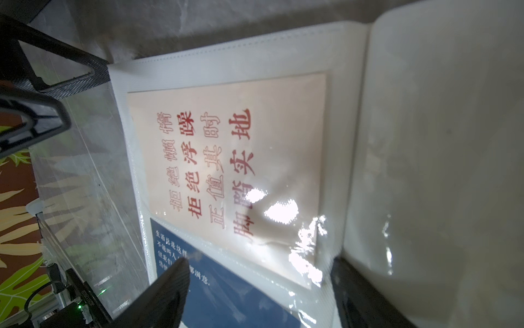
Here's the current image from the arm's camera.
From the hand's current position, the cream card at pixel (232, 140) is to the left.
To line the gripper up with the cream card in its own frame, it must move 56 mm up.
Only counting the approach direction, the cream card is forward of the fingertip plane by 23 mm.
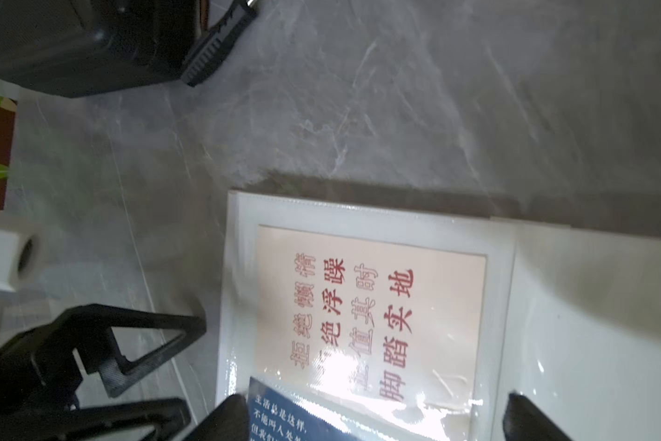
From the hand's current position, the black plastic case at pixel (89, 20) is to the left.
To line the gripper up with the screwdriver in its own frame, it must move 99 mm up.
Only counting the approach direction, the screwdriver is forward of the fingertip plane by 188 mm.
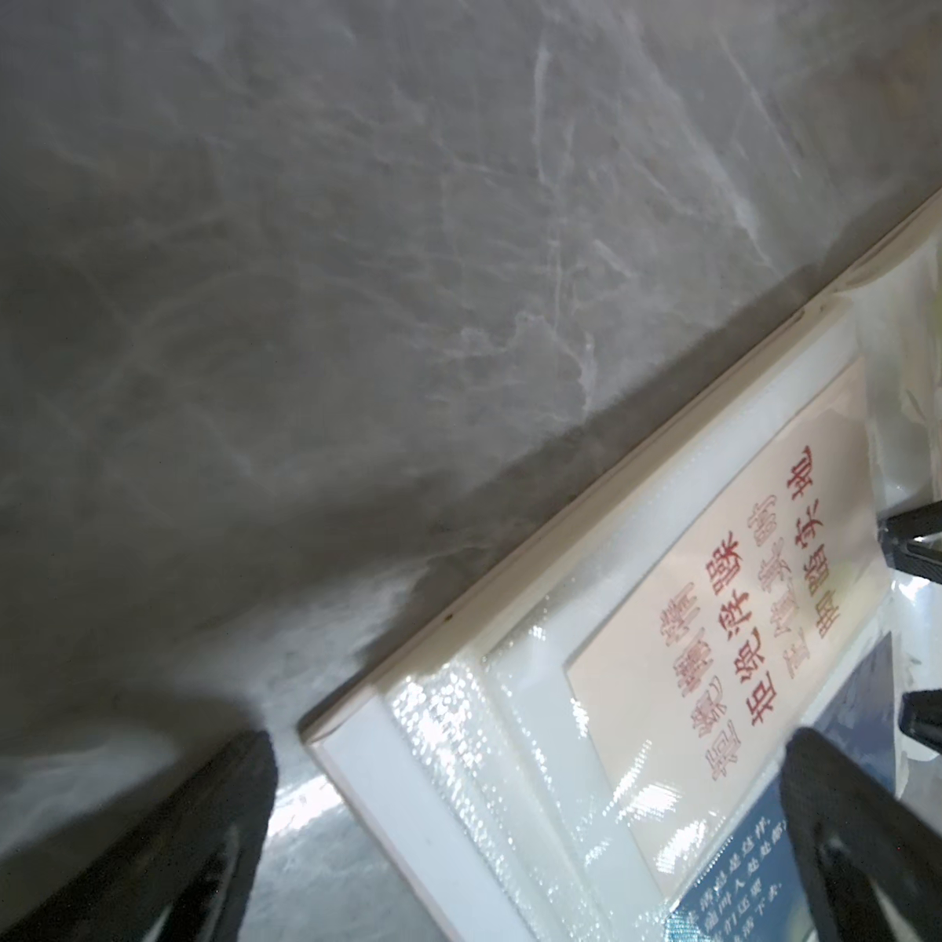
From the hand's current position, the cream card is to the right.
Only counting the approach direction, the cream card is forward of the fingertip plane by 53 mm.
